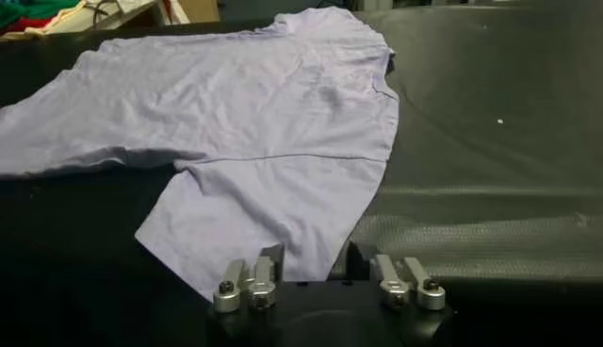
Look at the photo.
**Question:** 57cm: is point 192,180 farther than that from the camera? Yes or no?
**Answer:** No

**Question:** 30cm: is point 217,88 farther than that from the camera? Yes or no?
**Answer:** Yes

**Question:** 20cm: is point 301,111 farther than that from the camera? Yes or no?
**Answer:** Yes

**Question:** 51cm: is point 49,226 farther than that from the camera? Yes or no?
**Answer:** No

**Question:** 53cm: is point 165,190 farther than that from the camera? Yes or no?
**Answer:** No

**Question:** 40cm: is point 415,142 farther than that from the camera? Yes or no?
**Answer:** No

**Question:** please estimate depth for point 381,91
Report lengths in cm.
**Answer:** Approx. 39.2cm

